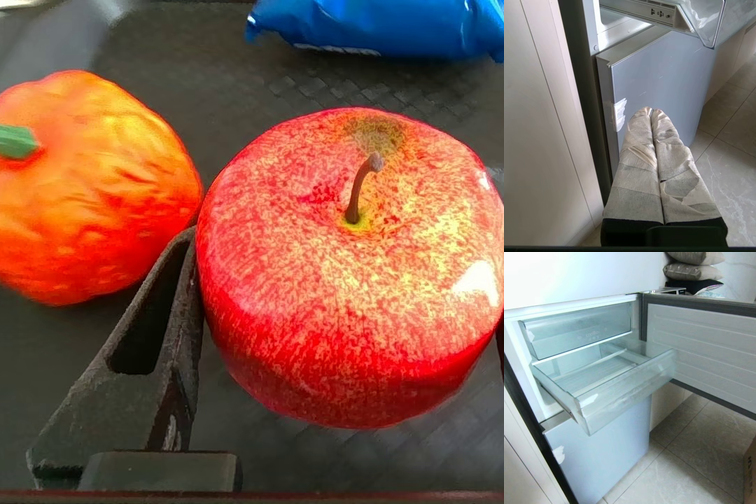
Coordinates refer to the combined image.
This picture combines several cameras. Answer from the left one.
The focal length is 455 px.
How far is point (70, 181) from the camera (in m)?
0.13
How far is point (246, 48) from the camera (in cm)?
24.5
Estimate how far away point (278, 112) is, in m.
0.22
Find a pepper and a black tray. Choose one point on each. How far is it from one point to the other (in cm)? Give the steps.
Pepper: pixel (62, 186), depth ≈ 13.4 cm
Black tray: pixel (0, 392), depth ≈ 16.8 cm
Offset in the image plane ≈ 8.3 cm
Depth offset = 16.8 - 13.4 = 3.4 cm
Straight-line distance = sqrt(offset in the image plane^2 + depth offset^2) = sqrt(8.3^2 + 3.4^2) = 9.0 cm
